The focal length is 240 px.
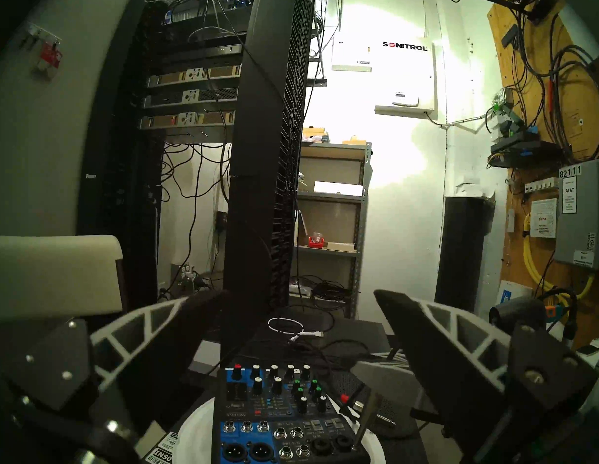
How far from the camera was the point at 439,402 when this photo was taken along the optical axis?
0.069 metres

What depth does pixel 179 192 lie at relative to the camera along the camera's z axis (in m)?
1.462

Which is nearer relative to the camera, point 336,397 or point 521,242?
point 336,397

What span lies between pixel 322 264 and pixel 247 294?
4.360 ft

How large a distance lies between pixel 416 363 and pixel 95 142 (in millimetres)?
1124

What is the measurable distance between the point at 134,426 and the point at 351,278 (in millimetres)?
1941

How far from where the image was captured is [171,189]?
1383mm

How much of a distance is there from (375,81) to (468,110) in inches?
29.93

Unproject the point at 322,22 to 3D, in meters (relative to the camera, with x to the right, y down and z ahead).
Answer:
(0.135, -1.276, 1.275)

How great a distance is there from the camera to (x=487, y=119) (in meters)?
1.372

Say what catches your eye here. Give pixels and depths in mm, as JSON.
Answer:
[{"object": "silvery plug", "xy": [364, 416], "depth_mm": 184}]

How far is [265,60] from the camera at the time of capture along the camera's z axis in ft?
2.114

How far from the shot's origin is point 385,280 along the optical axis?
188.2 centimetres

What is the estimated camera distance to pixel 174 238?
4.820ft

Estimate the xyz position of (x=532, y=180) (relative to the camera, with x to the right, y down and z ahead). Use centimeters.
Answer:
(114.0, -25.0, 96.7)

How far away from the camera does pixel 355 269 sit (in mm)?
1800

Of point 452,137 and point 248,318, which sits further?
point 452,137
